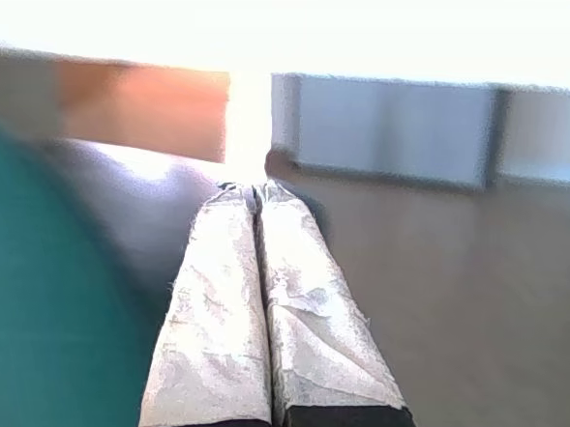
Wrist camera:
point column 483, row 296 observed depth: 1.52 metres
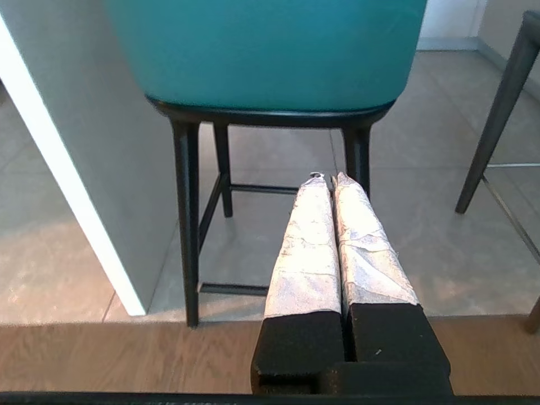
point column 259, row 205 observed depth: 1.16 metres
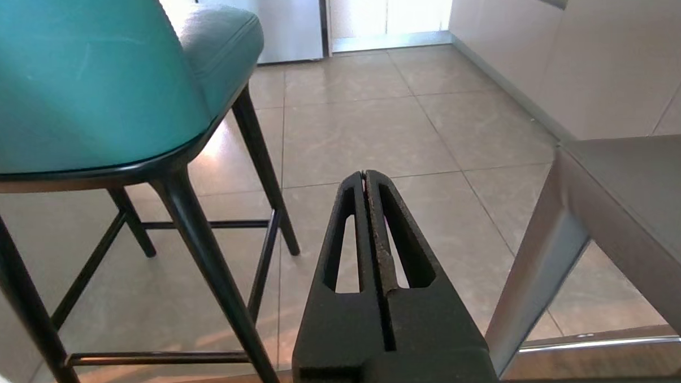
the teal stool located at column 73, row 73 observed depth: 0.27 metres
